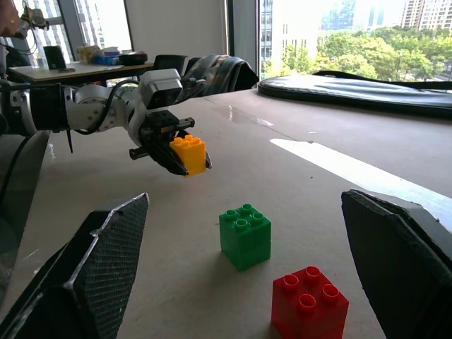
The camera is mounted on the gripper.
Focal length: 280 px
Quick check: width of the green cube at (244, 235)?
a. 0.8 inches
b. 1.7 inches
b.

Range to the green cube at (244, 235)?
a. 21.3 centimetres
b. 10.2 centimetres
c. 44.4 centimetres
a.

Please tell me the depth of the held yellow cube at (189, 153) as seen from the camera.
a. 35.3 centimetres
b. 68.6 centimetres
a.

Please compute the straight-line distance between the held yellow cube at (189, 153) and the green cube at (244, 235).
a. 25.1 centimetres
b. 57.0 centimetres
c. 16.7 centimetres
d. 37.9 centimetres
c.

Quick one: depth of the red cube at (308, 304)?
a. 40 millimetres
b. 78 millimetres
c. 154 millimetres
c.

